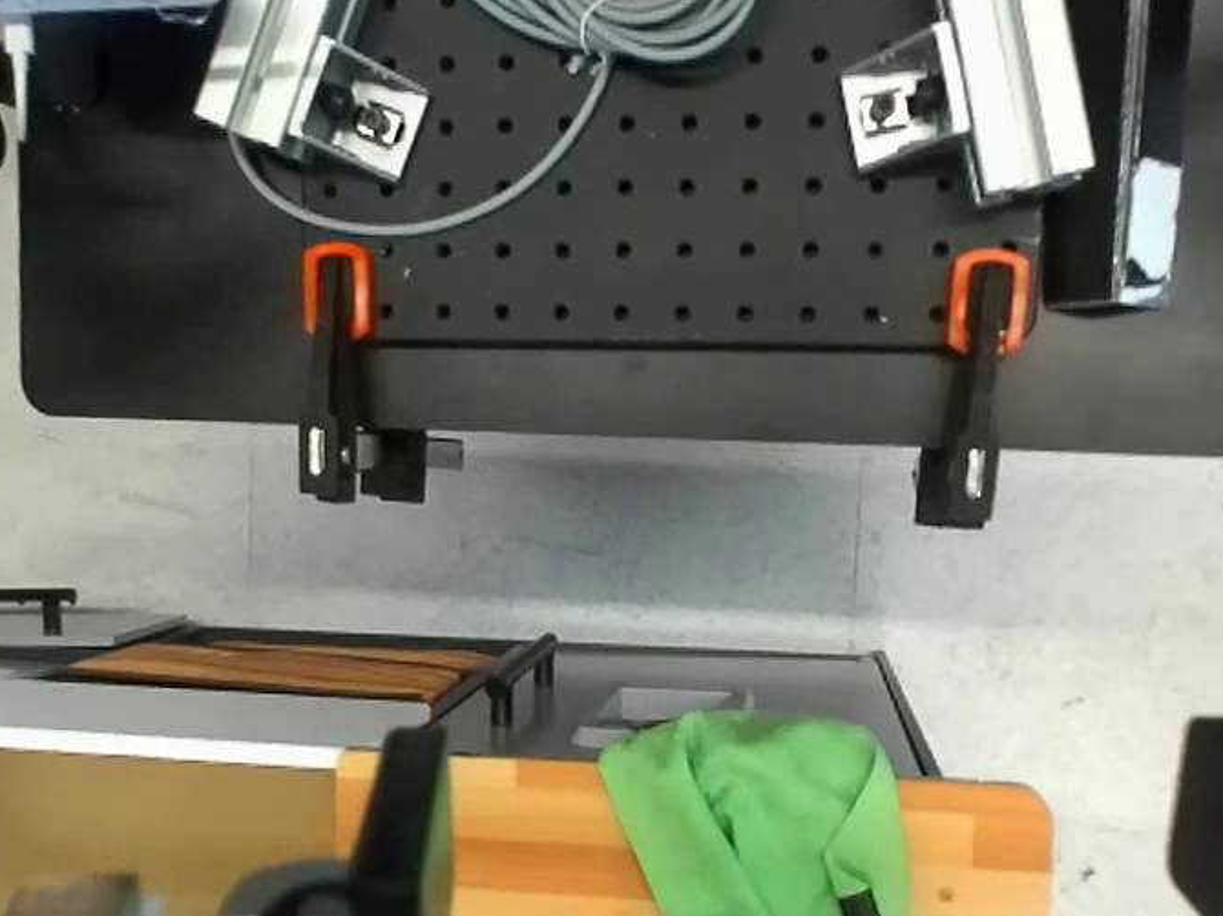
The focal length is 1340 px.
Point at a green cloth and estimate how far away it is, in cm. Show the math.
Position in the image: (751, 798)
Endpoints: (659, 905), (907, 872)
Span in pixels = sqrt((907 - 659)**2 + (905 - 872)**2) = 250 px
Actual span ~ 13.3 cm
Distance = focal length * actual span / span in pixels = 1340 * 13.3 / 250 = 71.3 cm
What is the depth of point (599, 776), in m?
0.73
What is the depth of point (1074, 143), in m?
0.49
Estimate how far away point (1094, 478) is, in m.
1.20
